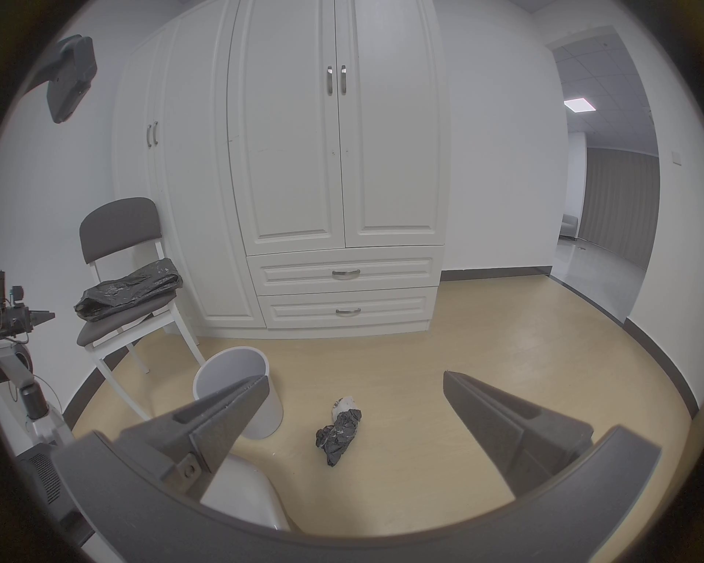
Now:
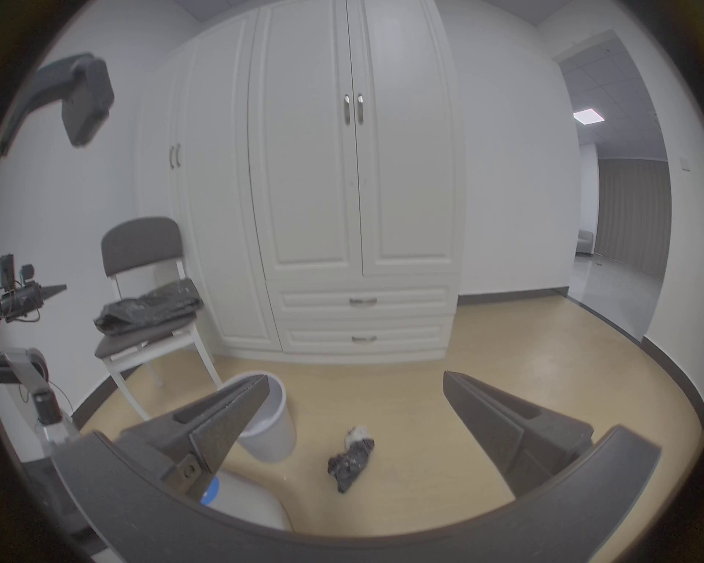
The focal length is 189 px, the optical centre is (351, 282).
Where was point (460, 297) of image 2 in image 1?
[443, 272]
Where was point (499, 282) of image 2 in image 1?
[482, 259]
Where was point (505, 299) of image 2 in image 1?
[487, 276]
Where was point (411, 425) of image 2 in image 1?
[397, 396]
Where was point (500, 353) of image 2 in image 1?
[483, 326]
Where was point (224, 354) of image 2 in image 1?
[207, 335]
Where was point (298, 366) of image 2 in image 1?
[283, 343]
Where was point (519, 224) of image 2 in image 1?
[503, 203]
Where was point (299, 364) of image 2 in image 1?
[284, 340]
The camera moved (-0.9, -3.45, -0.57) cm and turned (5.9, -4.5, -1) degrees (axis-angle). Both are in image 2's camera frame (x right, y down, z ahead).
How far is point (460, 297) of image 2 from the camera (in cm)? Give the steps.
Match in image 1: (443, 272)
Lens distortion: too large to triangulate
Depth by eye ≈ 131.9 cm
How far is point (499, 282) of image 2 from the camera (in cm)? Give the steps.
Match in image 1: (482, 259)
Lens distortion: too large to triangulate
Depth by eye ≈ 126.1 cm
